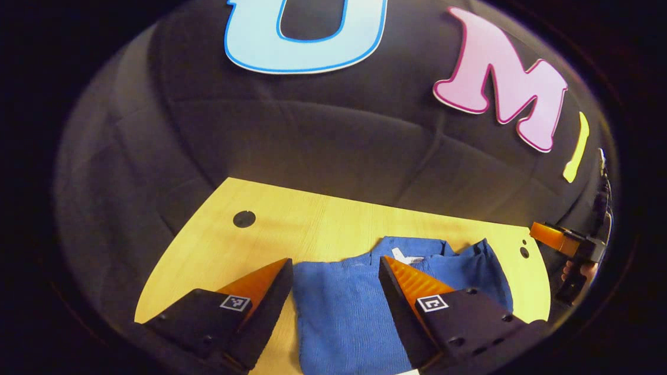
> Compute the depth of the blue knitted garment at (348,316) in camera coordinates.
~0.248 m
> Less than 0.6 m between the lens and the light wooden table at (311,227)?
yes
> Between the point at (404,143) and the point at (355,69), what's closest to the camera?
the point at (355,69)
> What's the length of the vector from the light wooden table at (311,227) to the point at (234,95)?
~0.369 m
> For this photo, is the point at (316,231) or the point at (234,95) closer to the camera?
the point at (234,95)
> depth from camera for the point at (393,123)
~0.308 m
> How far are the point at (393,123) and the point at (355,69) from each other?
~0.128 m
> Camera distance of the point at (455,108)?
~0.255 m
